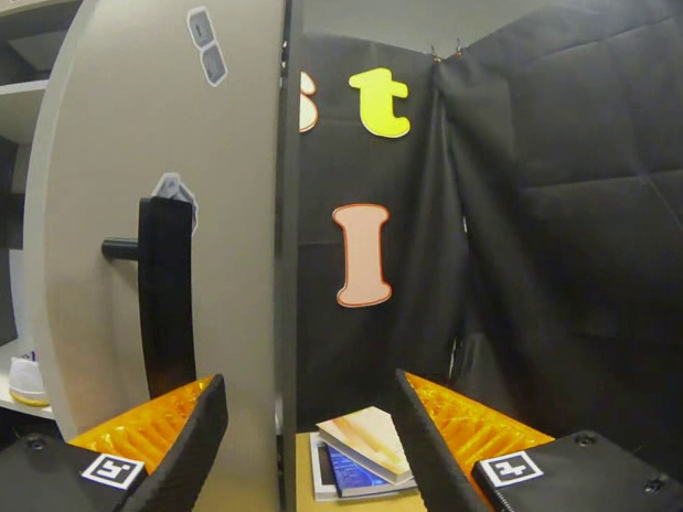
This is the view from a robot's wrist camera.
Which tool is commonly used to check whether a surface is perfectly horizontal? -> A spirit level.
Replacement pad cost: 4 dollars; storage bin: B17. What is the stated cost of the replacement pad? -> The replacement pad costs 4 dollars.
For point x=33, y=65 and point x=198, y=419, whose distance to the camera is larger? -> point x=33, y=65
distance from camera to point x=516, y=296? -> ~82cm
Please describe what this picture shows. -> A gripper with orange-lined fingers faces a grey door or panel with a black handle on the left, while decorative letters hang on a black curtain behind a small stack of books.
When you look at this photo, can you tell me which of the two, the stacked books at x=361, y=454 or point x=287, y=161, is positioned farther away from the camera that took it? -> the stacked books at x=361, y=454
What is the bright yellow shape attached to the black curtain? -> It is a cut-out of the lowercase letter "t".
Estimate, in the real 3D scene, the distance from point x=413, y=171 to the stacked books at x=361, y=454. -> ~87cm
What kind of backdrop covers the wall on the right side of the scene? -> A black, creased fabric curtain covers that side of the scene.
